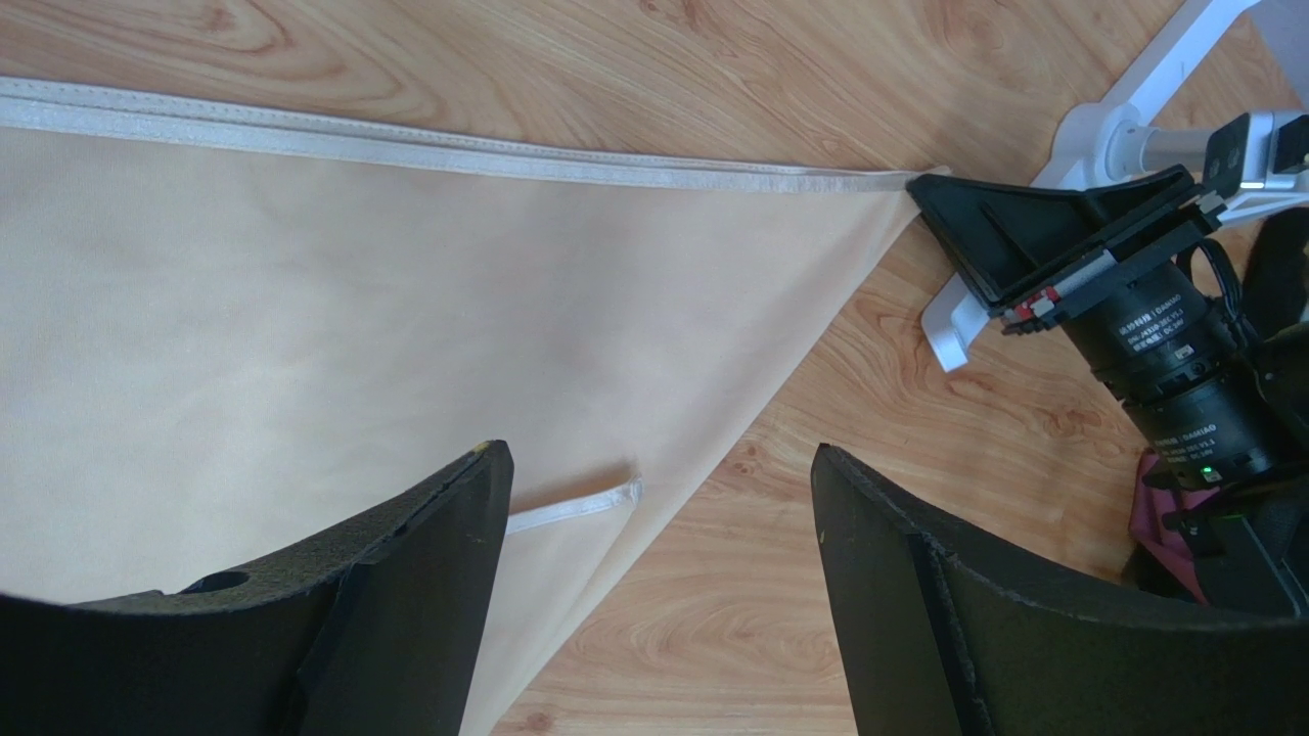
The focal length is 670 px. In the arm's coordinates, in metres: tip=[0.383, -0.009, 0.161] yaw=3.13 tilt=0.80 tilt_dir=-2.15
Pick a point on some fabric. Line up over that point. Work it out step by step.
Fabric: pixel (292, 320)
Going straight down, the gripper lands at: (488, 349)
Error right in the picture ≈ -0.070 m
Error up in the picture ≈ 0.017 m
Picture right, in the arm's axes = (cos(yaw), sin(yaw)) = (cos(3.13), sin(3.13)) = (-1.000, 0.012)
Picture up, in the arm's axes = (-sin(yaw), cos(yaw)) = (-0.012, -1.000)
Move = error right × picture right + error up × picture up = -0.070 × (-1.000, 0.012) + 0.017 × (-0.012, -1.000) = (0.070, -0.018) m
New position = tip + move = (0.383, -0.009) + (0.070, -0.018) = (0.453, -0.027) m
Length of the move = √(0.070² + (-0.018)²) = 0.072 m
Lined up already (within 0.02 m)? 0.072 ≥ 0.02, so no
